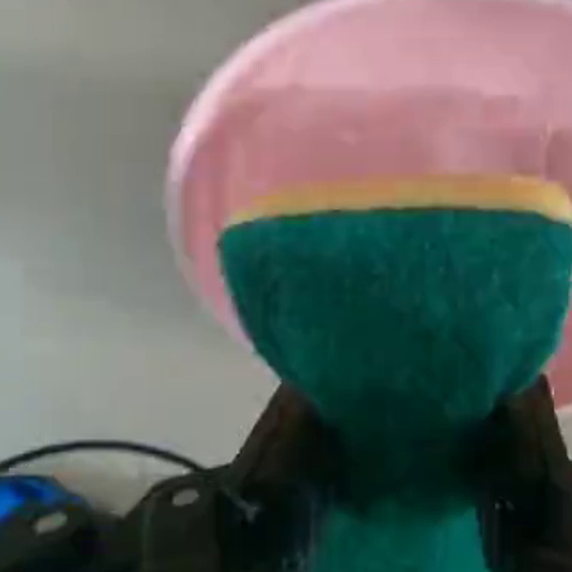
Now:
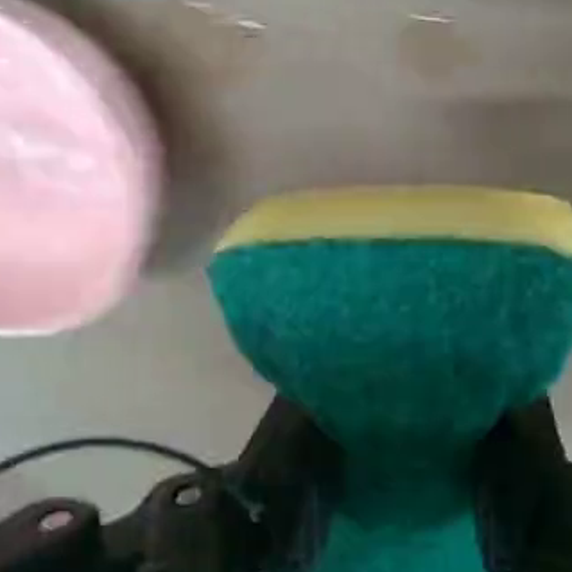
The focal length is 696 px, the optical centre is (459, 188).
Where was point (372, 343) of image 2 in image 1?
moved
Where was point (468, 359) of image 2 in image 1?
moved
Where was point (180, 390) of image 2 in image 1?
hidden
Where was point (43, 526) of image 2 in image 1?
on the gripper
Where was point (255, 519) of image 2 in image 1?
on the gripper
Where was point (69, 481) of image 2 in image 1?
hidden
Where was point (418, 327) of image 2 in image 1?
moved
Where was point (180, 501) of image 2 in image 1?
on the gripper
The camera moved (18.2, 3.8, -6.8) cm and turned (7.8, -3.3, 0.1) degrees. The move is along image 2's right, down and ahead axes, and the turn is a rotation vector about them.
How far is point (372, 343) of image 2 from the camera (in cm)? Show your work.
In image 1: it moved, so can't triangulate
Estimated depth ≈ 11.9 cm
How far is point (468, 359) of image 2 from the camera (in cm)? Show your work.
In image 1: it moved, so can't triangulate
Estimated depth ≈ 12.0 cm
